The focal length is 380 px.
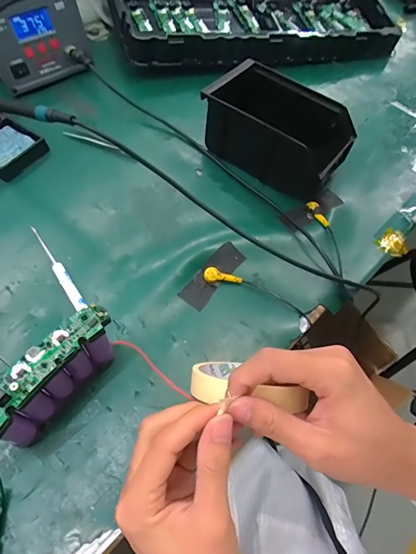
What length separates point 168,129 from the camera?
0.511 m

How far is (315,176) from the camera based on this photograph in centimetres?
41.9

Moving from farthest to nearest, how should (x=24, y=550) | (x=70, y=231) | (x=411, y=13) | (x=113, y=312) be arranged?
(x=411, y=13), (x=70, y=231), (x=113, y=312), (x=24, y=550)

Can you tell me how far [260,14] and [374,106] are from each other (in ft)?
0.824

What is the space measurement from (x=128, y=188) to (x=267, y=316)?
229 millimetres

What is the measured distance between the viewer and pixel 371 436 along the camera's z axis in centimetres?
22.3

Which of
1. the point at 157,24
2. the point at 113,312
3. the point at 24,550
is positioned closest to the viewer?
the point at 24,550

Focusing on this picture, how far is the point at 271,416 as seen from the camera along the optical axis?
231mm

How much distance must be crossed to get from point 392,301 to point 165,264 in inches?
39.97

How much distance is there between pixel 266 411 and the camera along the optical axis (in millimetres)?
232

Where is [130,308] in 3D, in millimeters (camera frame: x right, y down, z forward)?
(-78, 32, 380)

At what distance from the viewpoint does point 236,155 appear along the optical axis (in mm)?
478

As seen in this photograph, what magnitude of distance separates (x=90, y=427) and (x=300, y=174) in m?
0.340

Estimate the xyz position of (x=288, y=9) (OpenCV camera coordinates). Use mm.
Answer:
(145, -482, 682)

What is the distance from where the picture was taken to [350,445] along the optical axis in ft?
0.729

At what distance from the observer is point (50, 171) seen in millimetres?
469

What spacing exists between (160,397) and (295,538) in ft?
0.790

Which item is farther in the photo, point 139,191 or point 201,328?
point 139,191

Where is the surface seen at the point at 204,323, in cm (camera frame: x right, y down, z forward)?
(-0.4, 4.7, 38.3)

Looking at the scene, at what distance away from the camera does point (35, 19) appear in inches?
19.45

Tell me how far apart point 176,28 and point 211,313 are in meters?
0.468

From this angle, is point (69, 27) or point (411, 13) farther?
point (411, 13)

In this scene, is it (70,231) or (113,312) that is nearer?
(113,312)
